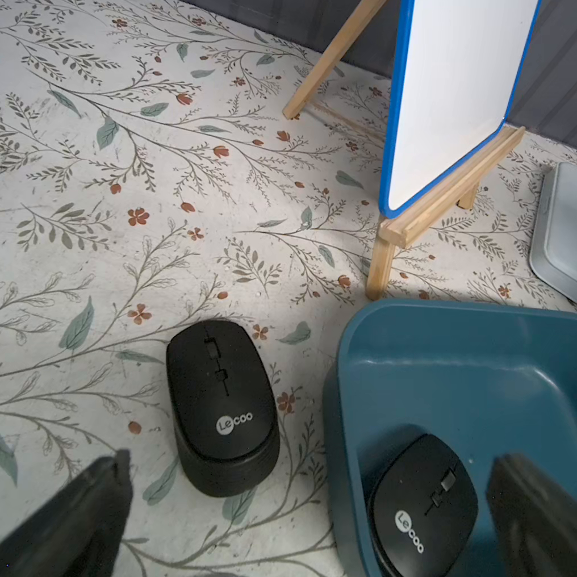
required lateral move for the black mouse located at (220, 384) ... left
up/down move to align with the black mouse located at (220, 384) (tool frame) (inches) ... down by 2.9
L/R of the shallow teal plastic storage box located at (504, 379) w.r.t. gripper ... right
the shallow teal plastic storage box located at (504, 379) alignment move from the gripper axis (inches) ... right by 6.5, down by 5.4
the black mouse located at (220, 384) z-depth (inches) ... 8.8
